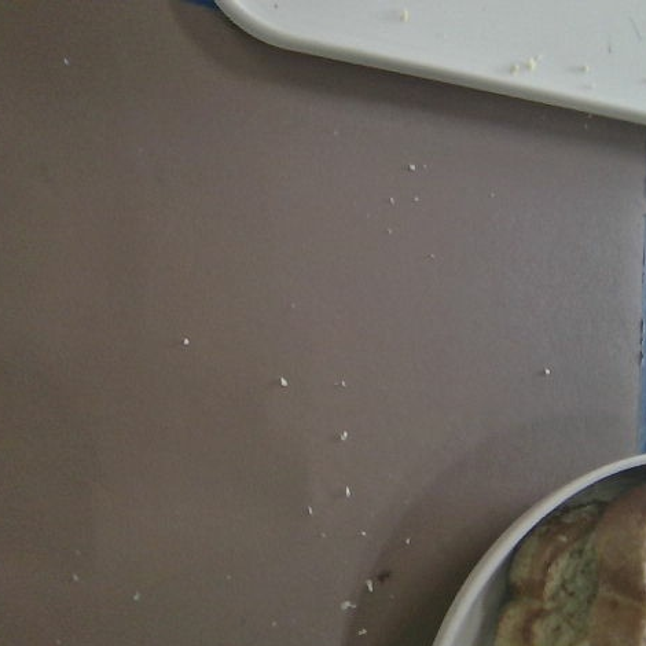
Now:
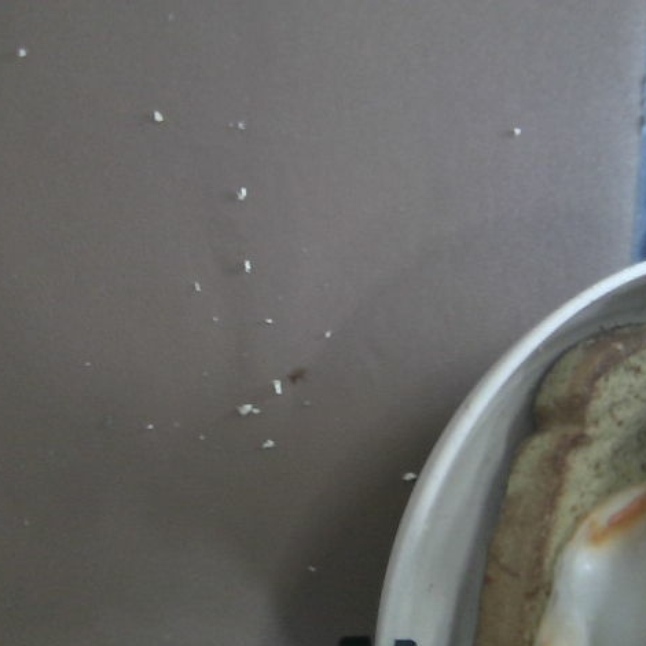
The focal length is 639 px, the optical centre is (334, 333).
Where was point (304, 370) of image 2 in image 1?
[390, 571]
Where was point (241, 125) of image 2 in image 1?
[345, 383]
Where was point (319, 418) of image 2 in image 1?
[401, 608]
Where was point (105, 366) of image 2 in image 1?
[243, 577]
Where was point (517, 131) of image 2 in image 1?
[547, 371]
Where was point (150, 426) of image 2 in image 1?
[274, 623]
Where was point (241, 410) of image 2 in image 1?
[342, 606]
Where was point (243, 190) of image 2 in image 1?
[346, 432]
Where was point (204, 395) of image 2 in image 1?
[315, 595]
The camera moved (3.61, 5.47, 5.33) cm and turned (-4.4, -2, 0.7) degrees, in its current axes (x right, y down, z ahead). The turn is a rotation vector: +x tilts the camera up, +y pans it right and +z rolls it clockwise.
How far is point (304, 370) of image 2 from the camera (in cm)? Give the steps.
In image 1: (390, 571)
Lens distortion: small
Corrected for the turn = (390, 571) rotated by (4.4, 2, -0.7) degrees = (413, 517)
Disparity in y = 517 - 370 = 147 px
Pixels from centre = 517 - 333 = 184 px
Depth = (focal length · move down - pixels from centre · move ahead) / disparity = (639 · 5.47 - 184 · 5.33) / 147 = (3495.33 - 980.72) / 147 = 2514.61 / 147 = 17.1 cm
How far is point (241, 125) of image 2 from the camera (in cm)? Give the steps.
In image 1: (345, 383)
Lens distortion: small
Corrected for the turn = (345, 383) rotated by (4.4, 2, -0.7) degrees = (368, 334)
Disparity in y = 334 - 125 = 209 px
Pixels from centre = 334 - 333 = 1 px
Depth = (focal length · move down - pixels from centre · move ahead) / disparity = (639 · 5.47 - 1 · 5.33) / 209 = (3495.33 - 5.33) / 209 = 3490 / 209 = 16.7 cm
